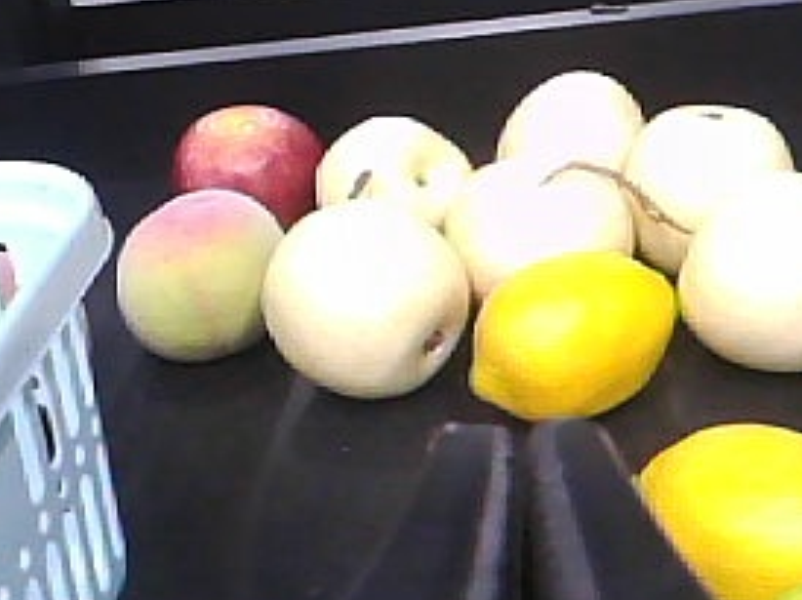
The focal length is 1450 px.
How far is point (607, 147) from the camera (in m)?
0.68
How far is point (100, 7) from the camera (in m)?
0.91
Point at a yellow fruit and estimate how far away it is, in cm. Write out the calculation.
Position in the image: (578, 326)
Opposite edges: (475, 336), (668, 336)
Size in the image = 668 - 475 = 193 px
True size: about 7.7 cm
Depth = focal length * true size / size in the image = 1450 * 7.7 / 193 = 57.8 cm
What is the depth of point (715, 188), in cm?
63.1
